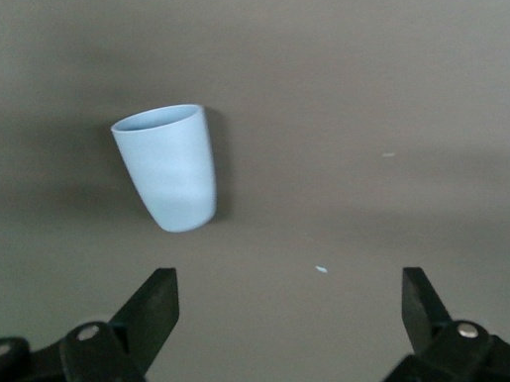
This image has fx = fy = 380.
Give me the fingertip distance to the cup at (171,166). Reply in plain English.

Roughly 8.4 inches.

